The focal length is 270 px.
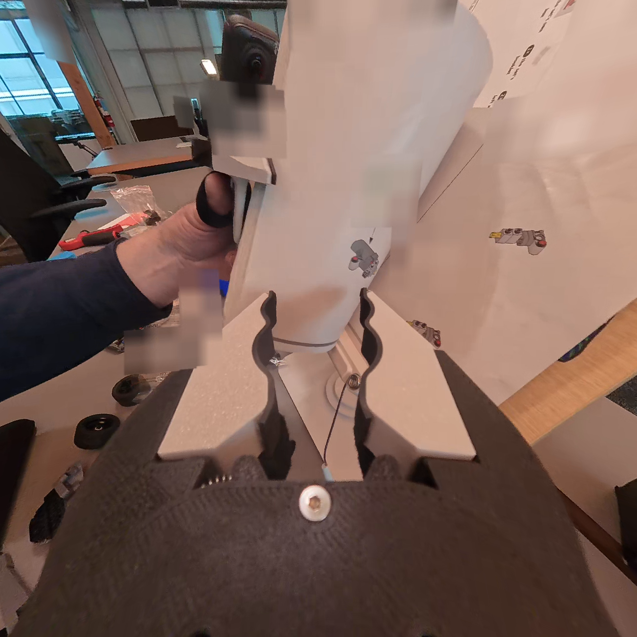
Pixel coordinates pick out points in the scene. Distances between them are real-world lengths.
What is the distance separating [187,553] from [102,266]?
1.000ft

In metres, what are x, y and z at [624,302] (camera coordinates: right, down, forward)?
(0.129, -0.007, 0.113)

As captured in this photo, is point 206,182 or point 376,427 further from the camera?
point 206,182

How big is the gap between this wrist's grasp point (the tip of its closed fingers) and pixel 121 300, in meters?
0.233

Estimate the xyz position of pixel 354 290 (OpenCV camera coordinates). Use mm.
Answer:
(21, -17, 159)

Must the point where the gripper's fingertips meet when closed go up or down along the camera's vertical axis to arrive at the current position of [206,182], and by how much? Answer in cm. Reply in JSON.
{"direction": "up", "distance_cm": 7.7}

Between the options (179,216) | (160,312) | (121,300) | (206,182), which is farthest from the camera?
(160,312)

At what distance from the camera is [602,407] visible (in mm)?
334

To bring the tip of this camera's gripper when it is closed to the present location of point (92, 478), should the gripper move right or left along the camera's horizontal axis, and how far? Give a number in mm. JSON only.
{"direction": "left", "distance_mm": 48}

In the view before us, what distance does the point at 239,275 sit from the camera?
6.17 inches

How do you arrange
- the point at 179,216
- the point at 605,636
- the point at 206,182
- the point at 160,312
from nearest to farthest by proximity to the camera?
1. the point at 605,636
2. the point at 206,182
3. the point at 179,216
4. the point at 160,312

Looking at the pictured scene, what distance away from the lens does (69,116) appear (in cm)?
424.4

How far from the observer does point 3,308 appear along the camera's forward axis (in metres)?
0.246

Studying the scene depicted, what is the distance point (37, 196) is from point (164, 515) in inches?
74.42

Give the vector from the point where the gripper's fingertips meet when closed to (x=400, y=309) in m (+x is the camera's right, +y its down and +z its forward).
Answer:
(0.055, 0.009, 0.027)

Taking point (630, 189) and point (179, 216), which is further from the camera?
point (179, 216)

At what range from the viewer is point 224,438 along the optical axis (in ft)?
0.210

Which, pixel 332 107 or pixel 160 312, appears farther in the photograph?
pixel 160 312

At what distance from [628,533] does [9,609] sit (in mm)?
544

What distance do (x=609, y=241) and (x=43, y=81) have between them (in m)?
7.174

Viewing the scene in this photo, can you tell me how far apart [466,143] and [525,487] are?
205 mm

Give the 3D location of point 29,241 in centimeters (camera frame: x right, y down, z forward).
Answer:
(-108.0, -28.7, 99.9)

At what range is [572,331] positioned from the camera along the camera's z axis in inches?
4.79

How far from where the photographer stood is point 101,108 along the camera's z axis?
3.713 meters

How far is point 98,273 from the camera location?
263mm

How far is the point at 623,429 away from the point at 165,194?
1.488 metres

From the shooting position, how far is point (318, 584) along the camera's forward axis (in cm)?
4.0
